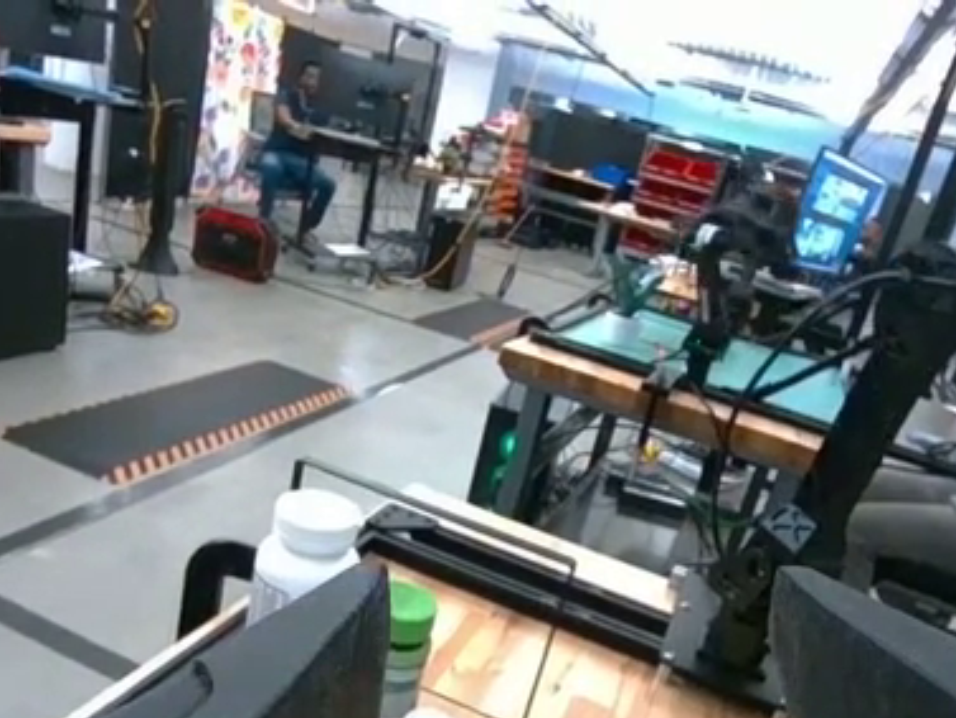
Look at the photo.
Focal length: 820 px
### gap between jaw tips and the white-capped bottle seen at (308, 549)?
Approx. 40.9 centimeters

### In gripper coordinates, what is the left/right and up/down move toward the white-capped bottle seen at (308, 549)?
Left by 14.0 centimeters and down by 16.1 centimeters

